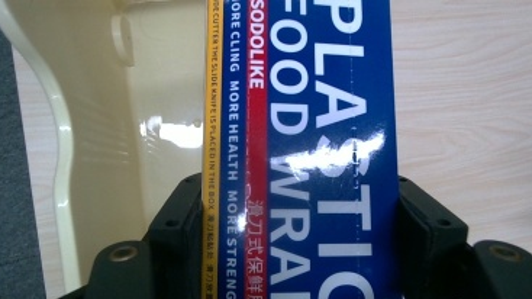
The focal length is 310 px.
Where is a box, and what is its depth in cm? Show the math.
Location: (300, 289)
Endpoints: (205, 174), (396, 174)
Apparent span = 396 - 205 = 191 px
Physical span ≈ 5.5 cm
Distance = focal length × physical span / apparent span = 310 × 5.5 / 191 = 8.9 cm
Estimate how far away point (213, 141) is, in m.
0.089
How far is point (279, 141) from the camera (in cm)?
8.9
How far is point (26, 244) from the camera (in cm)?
95.3
